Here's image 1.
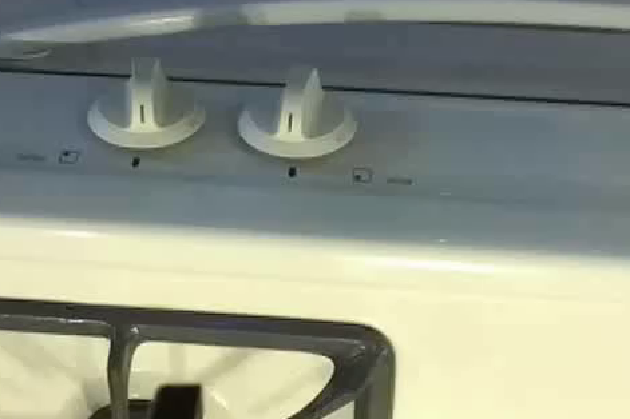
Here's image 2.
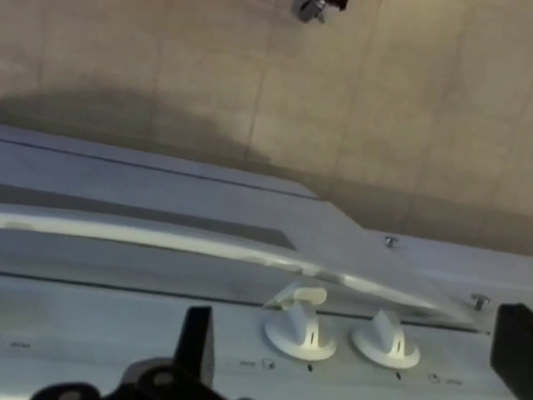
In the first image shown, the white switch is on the left.
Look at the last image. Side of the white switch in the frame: right.
